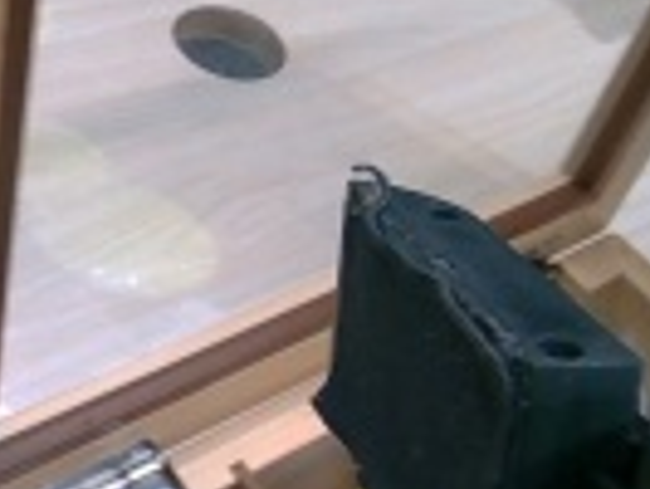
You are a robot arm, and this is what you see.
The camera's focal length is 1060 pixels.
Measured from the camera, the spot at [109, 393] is 8 inches away.
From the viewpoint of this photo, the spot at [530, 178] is 12 inches away.
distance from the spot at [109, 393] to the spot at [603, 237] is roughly 7 inches
